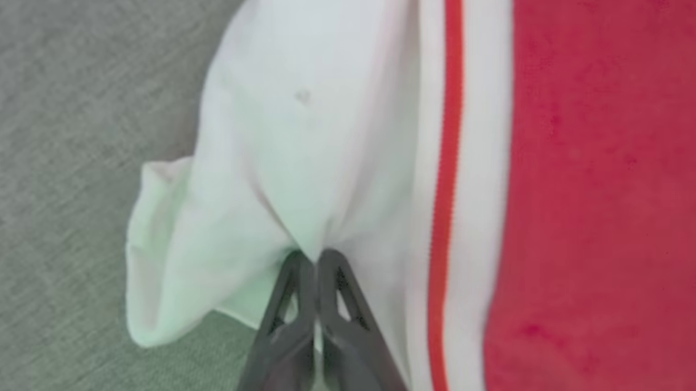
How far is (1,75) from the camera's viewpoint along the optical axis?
0.09 meters

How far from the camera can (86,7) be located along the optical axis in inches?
3.63

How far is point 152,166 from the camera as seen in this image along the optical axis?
3.64 inches

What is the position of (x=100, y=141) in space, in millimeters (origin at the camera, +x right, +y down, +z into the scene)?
(-54, -12, 94)

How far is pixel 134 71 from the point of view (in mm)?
92

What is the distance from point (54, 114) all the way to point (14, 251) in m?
0.03

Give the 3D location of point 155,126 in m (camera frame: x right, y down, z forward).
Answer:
(-0.041, -0.015, 0.093)

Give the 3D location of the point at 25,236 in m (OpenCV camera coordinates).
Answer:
(-0.074, 0.009, 0.096)

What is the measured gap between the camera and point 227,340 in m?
0.10

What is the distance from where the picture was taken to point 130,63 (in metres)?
0.09

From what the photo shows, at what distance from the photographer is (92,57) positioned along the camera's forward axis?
9.3cm

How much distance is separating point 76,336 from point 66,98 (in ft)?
0.18

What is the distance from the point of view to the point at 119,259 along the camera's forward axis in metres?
0.10

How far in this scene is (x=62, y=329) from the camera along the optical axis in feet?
0.32

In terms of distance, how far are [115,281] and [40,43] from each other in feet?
0.18
